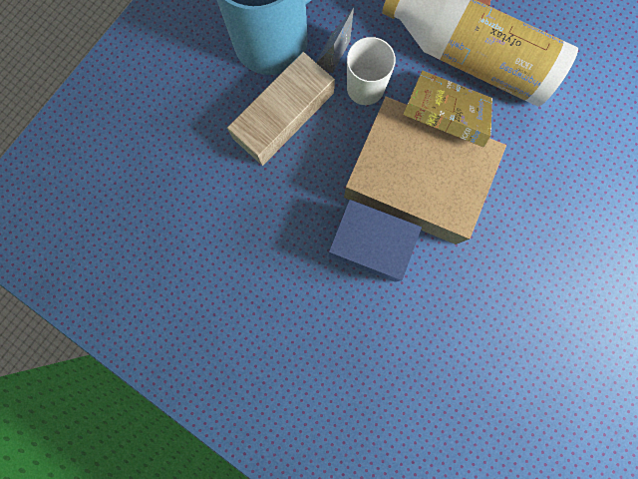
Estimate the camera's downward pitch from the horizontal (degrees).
82°
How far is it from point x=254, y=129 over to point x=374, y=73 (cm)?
15 centimeters
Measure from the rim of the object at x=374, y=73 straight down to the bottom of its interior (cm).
5 centimeters
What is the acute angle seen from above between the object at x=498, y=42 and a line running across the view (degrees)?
28°
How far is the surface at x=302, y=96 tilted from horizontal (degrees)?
0°
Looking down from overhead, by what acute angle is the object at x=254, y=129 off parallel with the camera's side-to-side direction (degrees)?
47°
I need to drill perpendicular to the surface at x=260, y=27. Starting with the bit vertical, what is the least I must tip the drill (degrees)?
90°
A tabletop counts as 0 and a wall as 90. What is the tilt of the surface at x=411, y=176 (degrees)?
0°
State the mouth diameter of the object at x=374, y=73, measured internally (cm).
4 centimeters
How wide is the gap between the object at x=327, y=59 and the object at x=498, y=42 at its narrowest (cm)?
3 centimeters
